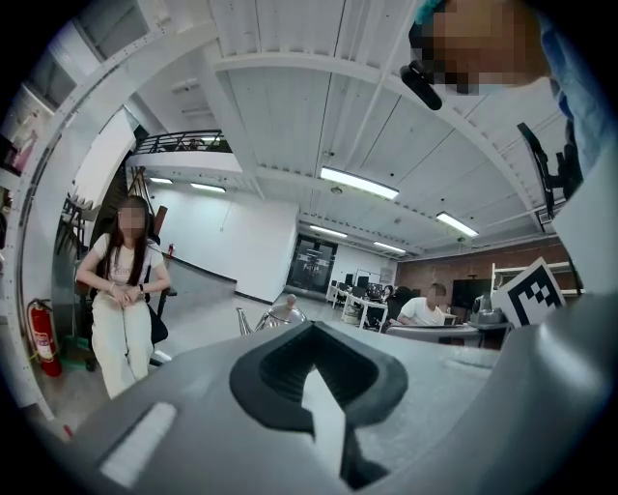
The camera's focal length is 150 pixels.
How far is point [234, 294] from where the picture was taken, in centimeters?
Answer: 338.5
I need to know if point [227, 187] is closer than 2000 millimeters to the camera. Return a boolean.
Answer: false
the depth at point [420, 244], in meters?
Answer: 4.236
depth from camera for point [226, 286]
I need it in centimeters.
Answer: 301.5
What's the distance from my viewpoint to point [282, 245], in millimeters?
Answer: 3724
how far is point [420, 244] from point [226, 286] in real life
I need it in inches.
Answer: 227.9
